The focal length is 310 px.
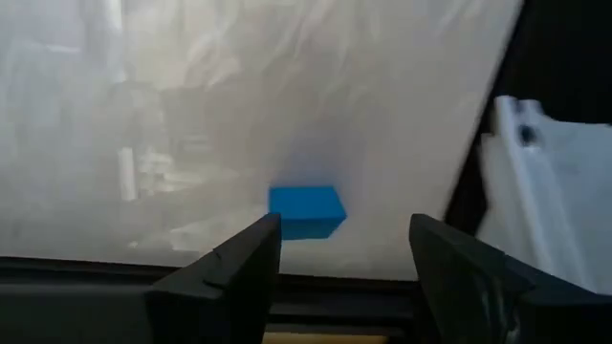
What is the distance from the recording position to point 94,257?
145 millimetres

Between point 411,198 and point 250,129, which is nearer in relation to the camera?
point 250,129

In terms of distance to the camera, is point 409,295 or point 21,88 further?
point 409,295

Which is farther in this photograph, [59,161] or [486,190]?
[486,190]

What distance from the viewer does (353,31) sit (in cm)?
12.3

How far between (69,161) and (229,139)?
67 millimetres

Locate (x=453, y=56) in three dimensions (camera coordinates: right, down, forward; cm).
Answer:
(6.2, -5.1, 13.2)

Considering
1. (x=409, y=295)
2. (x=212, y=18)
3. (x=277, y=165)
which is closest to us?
(x=212, y=18)

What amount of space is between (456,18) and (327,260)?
0.13 metres

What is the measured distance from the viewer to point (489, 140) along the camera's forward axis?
0.14 m

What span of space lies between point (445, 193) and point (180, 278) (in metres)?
0.13

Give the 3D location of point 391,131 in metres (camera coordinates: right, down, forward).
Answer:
(0.038, -0.020, 0.141)

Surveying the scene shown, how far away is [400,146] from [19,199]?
0.17 m

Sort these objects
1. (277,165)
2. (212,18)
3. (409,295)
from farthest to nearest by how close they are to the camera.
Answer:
(409,295)
(277,165)
(212,18)

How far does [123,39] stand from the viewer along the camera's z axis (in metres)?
0.11

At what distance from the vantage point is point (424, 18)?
0.12 m

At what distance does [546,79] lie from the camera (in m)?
0.14

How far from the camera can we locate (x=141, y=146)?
129 mm

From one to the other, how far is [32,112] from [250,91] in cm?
8.4

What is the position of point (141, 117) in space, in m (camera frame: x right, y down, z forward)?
(-0.068, -0.024, 0.125)

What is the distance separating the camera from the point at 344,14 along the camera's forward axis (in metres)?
0.12

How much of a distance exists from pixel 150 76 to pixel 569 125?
0.19 metres

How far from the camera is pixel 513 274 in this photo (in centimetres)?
6.3
